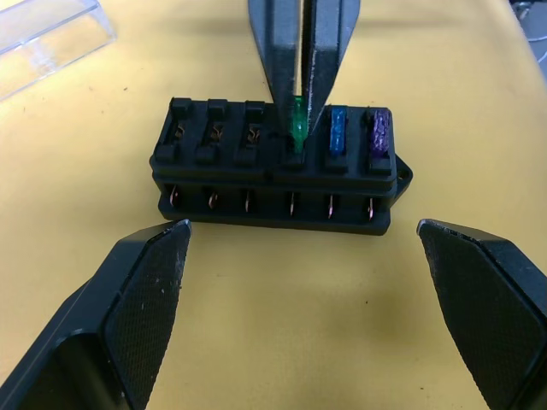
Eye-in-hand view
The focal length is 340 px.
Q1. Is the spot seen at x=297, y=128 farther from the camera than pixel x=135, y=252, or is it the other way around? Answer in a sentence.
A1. Of the pair the spot seen at x=297, y=128 and pixel x=135, y=252, the one farther out is the spot seen at x=297, y=128.

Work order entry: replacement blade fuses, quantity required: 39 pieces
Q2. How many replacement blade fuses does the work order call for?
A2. 39 pieces

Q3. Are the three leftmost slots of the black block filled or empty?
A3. Empty

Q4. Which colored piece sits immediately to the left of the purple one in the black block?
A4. The blue piece is immediately to the left of the purple one.

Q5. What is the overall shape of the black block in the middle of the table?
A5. Roughly rectangular

